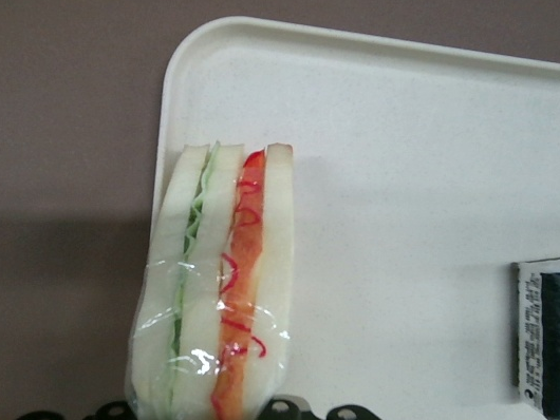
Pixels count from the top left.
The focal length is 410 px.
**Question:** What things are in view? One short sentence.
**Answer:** A wrapped sandwich, a pale tray, part of a black and white item, and dark gripper parts are in view on a brownish surface.

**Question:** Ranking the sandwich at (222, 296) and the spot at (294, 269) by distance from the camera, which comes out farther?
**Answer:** The spot at (294, 269).

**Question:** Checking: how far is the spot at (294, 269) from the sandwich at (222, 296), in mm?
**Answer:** 84 mm.

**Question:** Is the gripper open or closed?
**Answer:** Can't tell; mostly out of view

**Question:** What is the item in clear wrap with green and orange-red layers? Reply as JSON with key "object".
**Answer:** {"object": "sandwich"}

